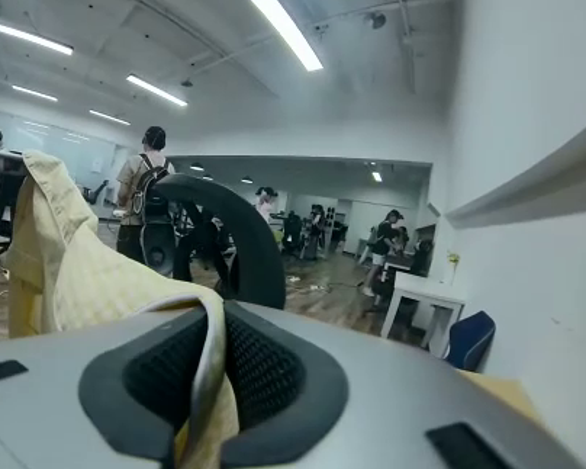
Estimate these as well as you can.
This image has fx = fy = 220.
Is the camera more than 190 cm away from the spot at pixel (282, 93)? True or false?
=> true
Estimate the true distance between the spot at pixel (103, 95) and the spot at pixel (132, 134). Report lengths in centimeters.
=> roughly 148.6 cm
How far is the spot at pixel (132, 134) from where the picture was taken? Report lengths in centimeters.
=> roughly 450.4 cm
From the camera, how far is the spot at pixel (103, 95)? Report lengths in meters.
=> roughly 3.680 m
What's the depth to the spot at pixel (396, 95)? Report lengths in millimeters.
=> roughly 2885 mm
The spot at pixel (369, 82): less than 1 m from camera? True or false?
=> false
